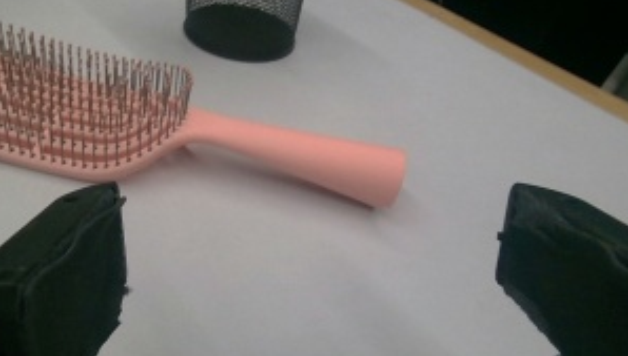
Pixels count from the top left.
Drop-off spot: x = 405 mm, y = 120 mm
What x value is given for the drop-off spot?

405 mm

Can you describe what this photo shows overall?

A pink brush with many bristles lies on a pale tabletop, with the base of a black mesh container behind it. Two dark gripper fingers reach in from the lower left and right. Past the table's tan edge, the background is dark.

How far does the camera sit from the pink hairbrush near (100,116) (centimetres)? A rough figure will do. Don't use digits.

twenty-one centimetres

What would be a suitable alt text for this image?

A robot gripper's view of a tabletop with personal and desk items on it.

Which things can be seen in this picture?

Hairbrush, black mesh container, tabletop, two gripper fingers

